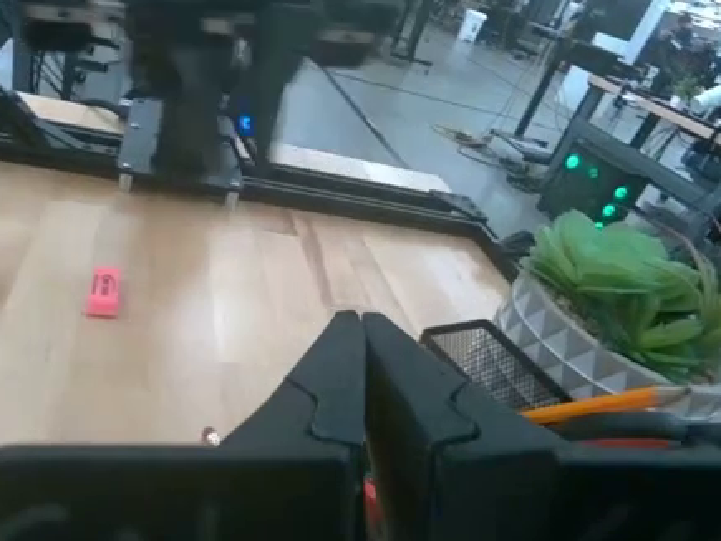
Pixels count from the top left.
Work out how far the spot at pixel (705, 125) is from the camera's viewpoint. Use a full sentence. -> The distance between the lens and the spot at pixel (705, 125) is 322.0 cm.
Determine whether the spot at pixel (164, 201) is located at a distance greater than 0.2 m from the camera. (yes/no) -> Yes
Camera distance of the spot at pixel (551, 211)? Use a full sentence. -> From where the picture was taken, the spot at pixel (551, 211) is about 366.7 cm away.
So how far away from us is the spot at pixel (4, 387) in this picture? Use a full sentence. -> The range from the camera to the spot at pixel (4, 387) is 28.7 cm.
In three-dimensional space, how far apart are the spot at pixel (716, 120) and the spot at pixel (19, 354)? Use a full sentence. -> Taking depth into account, the spot at pixel (716, 120) and the spot at pixel (19, 354) are 391.4 cm apart.
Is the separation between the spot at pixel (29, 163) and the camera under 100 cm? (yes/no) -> Yes
